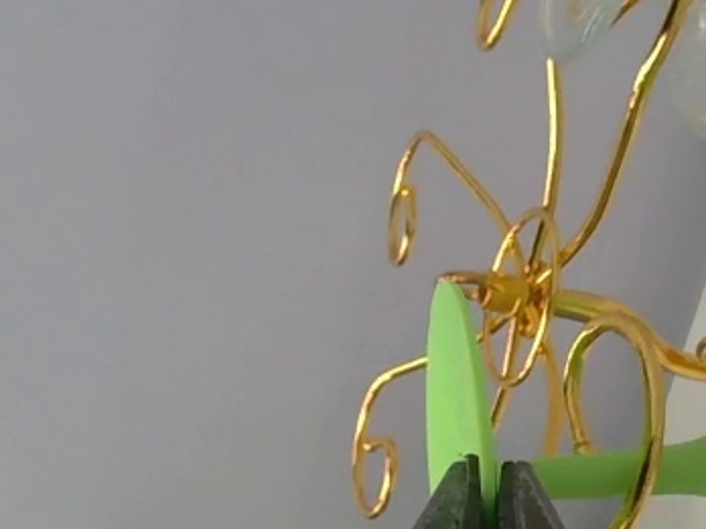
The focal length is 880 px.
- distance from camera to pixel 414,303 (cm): 74.4
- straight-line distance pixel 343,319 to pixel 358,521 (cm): 19.6
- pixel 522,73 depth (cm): 70.3
